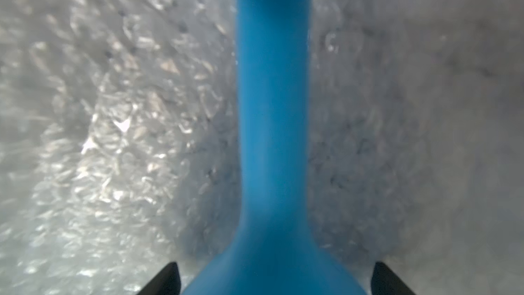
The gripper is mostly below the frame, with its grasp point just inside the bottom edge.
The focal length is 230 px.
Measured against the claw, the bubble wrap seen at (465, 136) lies right.
